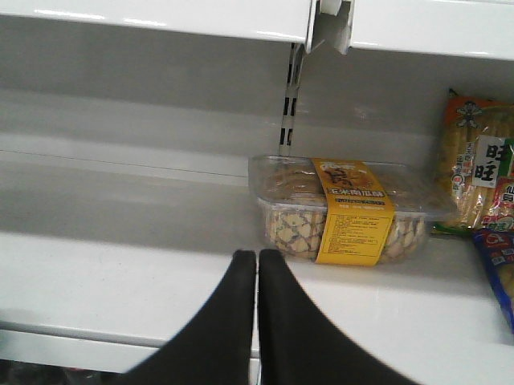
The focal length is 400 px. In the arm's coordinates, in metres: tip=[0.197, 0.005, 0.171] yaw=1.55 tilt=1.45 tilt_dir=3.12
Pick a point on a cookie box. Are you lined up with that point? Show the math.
Cookie box: pixel (345, 212)
Spot straight below the gripper: below the image
Error right in the image ≈ 0.112 m
Error up in the image ≈ 0.276 m
Image right, in the arm's axes = (cos(yaw), sin(yaw)) = (cos(1.55), sin(1.55)) = (0.021, 1.000)
Image up, in the arm's axes = (-sin(yaw), cos(yaw)) = (-1.000, 0.021)
Move = error right × image right + error up × image up = 0.112 × (0.021, 1.000) + 0.276 × (-1.000, 0.021) = (-0.274, 0.118) m
Goal = tip + move = (0.197, 0.005) + (-0.274, 0.118) = (-0.077, 0.123) m
Length of the move = √((-0.274)² + 0.118²) = 0.298 m
Lined up (within 0.02 m)? 0.298 ≥ 0.02, so no
